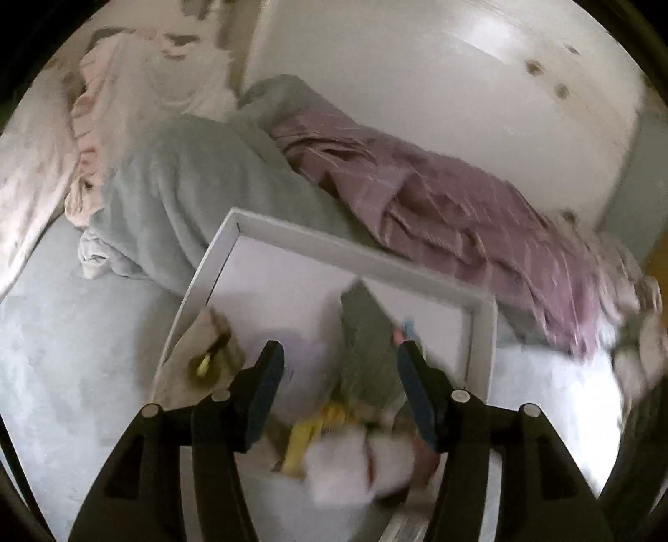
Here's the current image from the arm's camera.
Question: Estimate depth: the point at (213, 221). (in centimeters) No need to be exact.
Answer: 22 cm.

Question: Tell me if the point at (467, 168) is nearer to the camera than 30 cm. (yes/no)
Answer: No.

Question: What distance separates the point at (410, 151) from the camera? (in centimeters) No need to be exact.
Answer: 69 cm.

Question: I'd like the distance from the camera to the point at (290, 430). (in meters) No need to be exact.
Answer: 0.16 m.

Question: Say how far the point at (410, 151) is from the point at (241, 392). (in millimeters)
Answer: 785 mm.

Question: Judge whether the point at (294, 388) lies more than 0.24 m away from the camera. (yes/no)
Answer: No.

